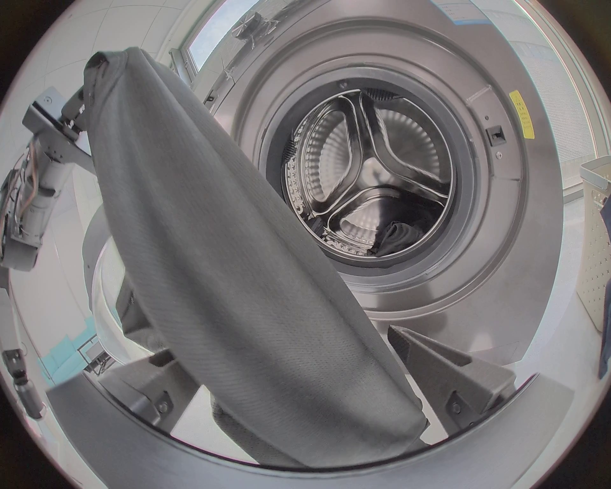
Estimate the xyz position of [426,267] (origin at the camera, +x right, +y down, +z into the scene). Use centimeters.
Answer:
(16.5, 3.1, 19.5)

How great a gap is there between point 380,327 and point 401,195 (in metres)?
0.35

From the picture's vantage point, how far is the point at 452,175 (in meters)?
0.18

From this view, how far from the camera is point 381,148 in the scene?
376 mm

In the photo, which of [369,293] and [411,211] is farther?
[411,211]

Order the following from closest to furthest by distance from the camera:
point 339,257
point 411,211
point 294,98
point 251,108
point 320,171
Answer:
point 294,98 → point 251,108 → point 339,257 → point 411,211 → point 320,171

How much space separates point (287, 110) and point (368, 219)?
39.9cm

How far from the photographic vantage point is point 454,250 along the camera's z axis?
0.17 metres

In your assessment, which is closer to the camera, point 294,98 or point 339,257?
point 294,98

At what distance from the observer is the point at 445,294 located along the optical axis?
0.20m

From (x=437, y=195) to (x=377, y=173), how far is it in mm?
179

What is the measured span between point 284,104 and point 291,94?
17mm

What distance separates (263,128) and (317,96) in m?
0.10

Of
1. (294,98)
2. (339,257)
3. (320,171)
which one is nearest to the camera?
(294,98)

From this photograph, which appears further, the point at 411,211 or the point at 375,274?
the point at 411,211

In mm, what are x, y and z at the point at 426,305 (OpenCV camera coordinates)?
(191, 97, 218)

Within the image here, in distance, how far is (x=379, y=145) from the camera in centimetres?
37.5

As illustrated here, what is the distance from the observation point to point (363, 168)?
1.389ft

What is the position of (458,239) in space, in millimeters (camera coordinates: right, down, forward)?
(187, -5, 158)

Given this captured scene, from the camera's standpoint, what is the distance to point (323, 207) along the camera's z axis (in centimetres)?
57.0

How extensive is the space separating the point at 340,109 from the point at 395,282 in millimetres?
481

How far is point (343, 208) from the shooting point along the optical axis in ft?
1.73

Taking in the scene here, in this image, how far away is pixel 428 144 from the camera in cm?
32.7
